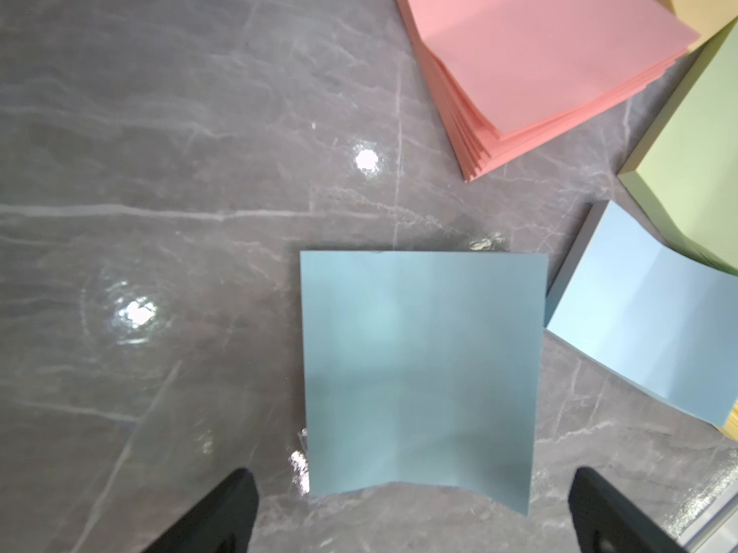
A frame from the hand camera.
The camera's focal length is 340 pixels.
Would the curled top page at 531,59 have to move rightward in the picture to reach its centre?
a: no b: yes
a
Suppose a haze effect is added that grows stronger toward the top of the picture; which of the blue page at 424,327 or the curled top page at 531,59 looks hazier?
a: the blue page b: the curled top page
b
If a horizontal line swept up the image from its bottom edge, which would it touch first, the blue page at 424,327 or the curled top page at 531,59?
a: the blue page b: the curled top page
a
